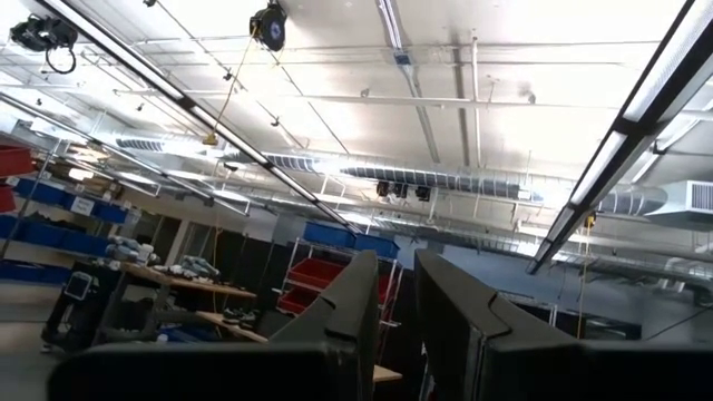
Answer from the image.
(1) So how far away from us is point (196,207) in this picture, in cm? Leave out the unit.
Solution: 571.3
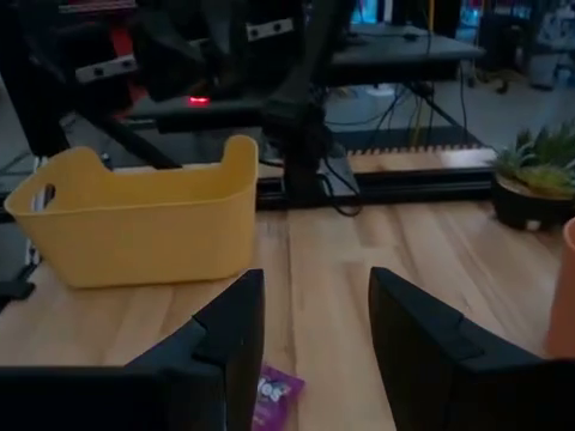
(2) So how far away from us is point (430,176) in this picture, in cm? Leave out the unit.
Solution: 62.4
